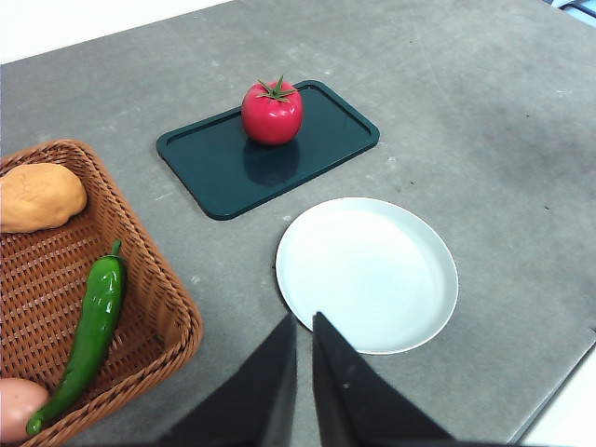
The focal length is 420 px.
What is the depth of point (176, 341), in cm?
34.4
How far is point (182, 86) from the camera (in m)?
0.629
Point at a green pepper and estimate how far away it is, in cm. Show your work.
Location: (88, 326)
Edge pixels: (54, 420), (121, 258)
Apparent size = sqrt((121 - 54)^2 + (420 - 258)^2) = 175 px
True size ≈ 14.3 cm
Depth = focal length * true size / apparent size = 420 * 14.3 / 175 = 34.3 cm
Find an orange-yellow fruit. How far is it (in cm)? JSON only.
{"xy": [40, 196], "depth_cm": 40.0}
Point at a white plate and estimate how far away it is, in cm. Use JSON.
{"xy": [365, 274], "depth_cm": 44.7}
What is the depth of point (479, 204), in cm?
52.7
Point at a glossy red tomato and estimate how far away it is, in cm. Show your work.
Location: (272, 112)
Edge pixels: (241, 110), (303, 110)
Apparent size = 303 - 241 = 62 px
True size ≈ 7.7 cm
Depth = focal length * true size / apparent size = 420 * 7.7 / 62 = 52.2 cm
